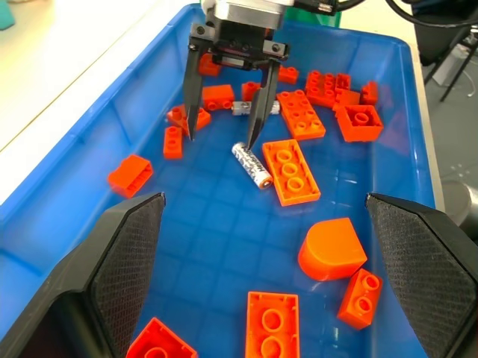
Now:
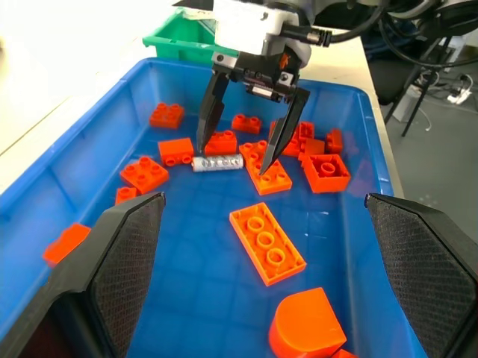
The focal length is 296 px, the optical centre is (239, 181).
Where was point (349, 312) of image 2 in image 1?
[370, 243]
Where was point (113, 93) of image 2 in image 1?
[162, 37]
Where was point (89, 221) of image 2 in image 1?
[142, 153]
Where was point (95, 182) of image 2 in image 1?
[146, 120]
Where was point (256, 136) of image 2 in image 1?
[293, 85]
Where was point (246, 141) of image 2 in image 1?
[283, 89]
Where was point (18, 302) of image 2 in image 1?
[89, 214]
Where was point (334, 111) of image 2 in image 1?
[373, 63]
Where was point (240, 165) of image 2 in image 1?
[277, 111]
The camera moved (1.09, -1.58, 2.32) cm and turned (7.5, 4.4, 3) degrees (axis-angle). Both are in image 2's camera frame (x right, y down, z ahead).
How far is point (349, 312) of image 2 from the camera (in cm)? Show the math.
Match in image 1: (370, 243)
Lens distortion: small
Without the rotation = (370, 243) rotated by (-7.5, -4.4, -3) degrees = (352, 276)
Parallax in y = 276 - 312 = -36 px
Pixels from centre = 276 - 181 = 95 px
Depth = (focal length * move down - pixels from centre * move ahead) / parallax = (296 * (-1.58) - 95 * 2.32) / (-36) = (-467.68 - 220.4) / (-36) = -688.08 / (-36) = 19.1 cm
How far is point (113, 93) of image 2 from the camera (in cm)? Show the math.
Match in image 1: (162, 37)
Lens distortion: small
Without the rotation = (162, 37) rotated by (-7.5, -4.4, -3) degrees = (136, 84)
Parallax in x = 136 - 113 = 23 px
Pixels from centre = 136 - 239 = -103 px
Depth = (focal length * move right - pixels from centre * move ahead) / parallax = (296 * 1.09 - (-103) * 2.32) / 23 = (322.64 - (-238.96)) / 23 = 561.6 / 23 = 24.4 cm
